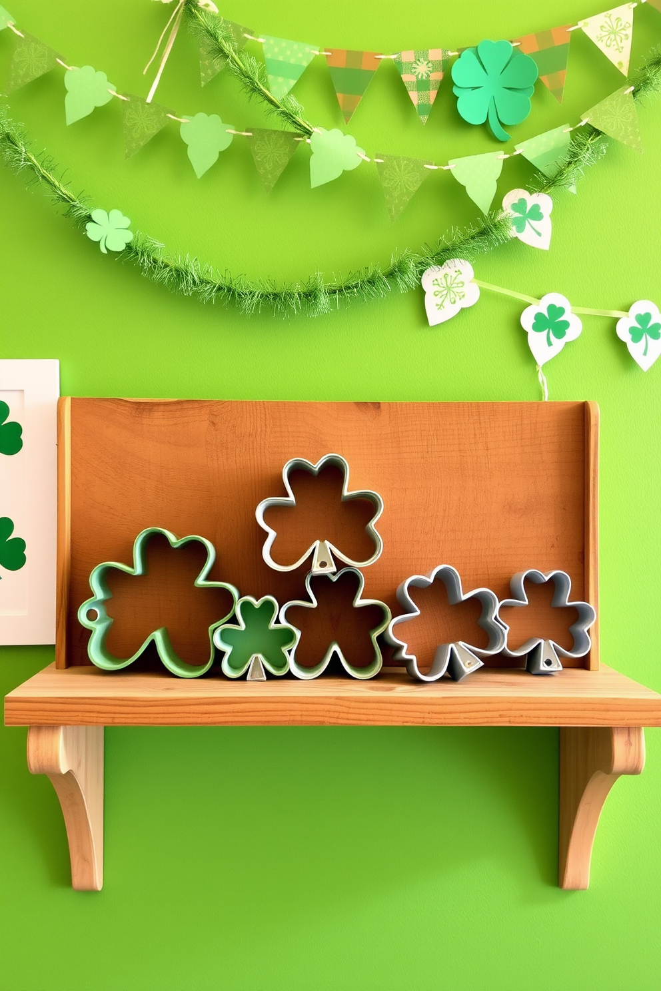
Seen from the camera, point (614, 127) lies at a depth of 83.3 centimeters.
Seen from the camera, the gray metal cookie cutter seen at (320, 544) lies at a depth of 74.5 centimeters.
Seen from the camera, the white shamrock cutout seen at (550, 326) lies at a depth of 85.4 centimeters.
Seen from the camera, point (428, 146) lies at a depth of 85.2 centimeters.
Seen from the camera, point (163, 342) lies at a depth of 84.6 centimeters.
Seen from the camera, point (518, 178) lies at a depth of 85.4 centimeters.
